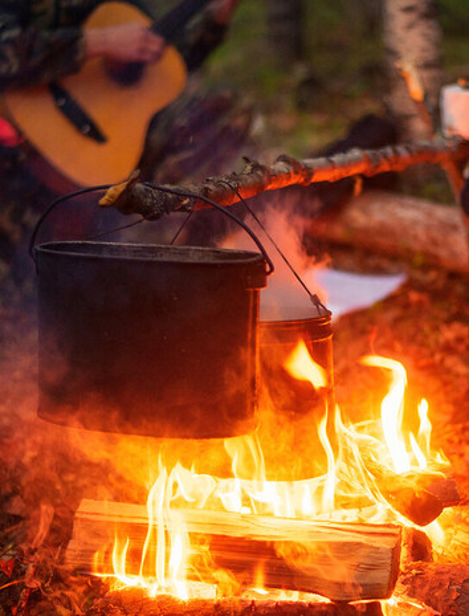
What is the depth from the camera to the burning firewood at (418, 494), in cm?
262.5
